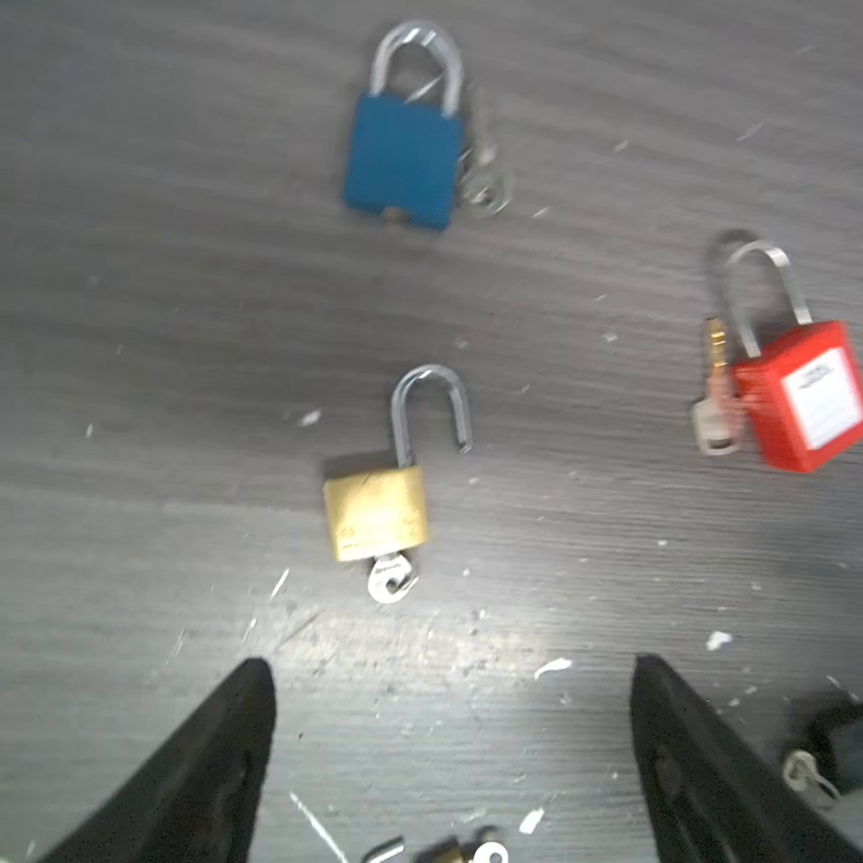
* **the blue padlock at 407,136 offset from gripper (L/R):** 0.4 in to the left.
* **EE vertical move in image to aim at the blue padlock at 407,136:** Up.
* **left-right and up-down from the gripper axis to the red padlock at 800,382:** 5.5 in to the right, then 0.5 in up.
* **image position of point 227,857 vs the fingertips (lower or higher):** Lower.
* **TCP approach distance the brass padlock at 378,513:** 3.1 in.
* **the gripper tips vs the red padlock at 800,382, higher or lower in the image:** Lower.
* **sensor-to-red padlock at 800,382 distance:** 7.4 in.
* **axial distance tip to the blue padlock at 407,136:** 4.9 in.
